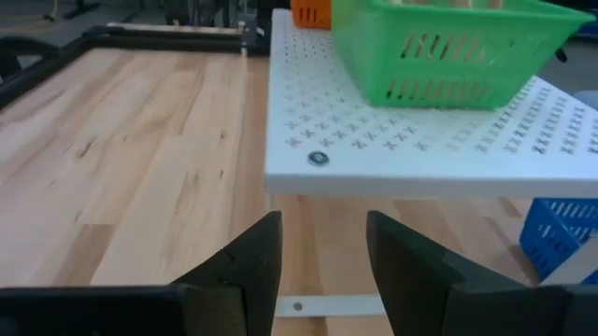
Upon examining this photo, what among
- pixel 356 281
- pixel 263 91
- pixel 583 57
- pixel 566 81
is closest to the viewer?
pixel 356 281

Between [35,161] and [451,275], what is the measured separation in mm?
419

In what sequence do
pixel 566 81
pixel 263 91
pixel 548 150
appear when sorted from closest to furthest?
1. pixel 548 150
2. pixel 263 91
3. pixel 566 81

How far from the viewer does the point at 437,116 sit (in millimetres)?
180

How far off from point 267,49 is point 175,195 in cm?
42.9

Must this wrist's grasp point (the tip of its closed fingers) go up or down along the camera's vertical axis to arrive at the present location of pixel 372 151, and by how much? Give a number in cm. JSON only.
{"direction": "up", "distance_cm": 2.8}

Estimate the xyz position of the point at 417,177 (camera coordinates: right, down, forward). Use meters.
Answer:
(0.052, 0.003, 0.134)

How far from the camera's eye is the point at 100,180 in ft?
1.022

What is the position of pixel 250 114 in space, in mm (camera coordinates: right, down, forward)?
(-73, -82, 439)

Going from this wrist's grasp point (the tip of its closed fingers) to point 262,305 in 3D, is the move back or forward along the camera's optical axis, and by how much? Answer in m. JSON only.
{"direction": "back", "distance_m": 0.037}

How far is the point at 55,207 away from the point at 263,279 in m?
0.302

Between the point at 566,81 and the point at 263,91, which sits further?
the point at 566,81

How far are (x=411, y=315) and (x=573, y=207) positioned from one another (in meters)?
0.284

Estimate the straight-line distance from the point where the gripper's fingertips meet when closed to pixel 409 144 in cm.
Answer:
7.0

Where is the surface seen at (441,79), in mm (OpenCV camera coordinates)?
(81, -52, 173)

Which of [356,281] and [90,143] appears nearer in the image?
[356,281]

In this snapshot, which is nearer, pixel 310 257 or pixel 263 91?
pixel 310 257

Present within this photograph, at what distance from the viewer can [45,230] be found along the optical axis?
0.259m

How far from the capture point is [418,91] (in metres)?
0.178

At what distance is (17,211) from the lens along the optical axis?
27.3 centimetres

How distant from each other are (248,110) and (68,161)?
0.228 meters

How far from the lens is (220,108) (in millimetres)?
448

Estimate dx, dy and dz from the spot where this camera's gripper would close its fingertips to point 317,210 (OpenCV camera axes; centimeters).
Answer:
(0.6, 2.0, 19.1)

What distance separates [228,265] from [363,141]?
0.104 metres

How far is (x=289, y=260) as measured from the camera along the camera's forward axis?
25.3cm

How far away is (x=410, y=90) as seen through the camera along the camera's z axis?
0.177 metres

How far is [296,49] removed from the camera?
254mm
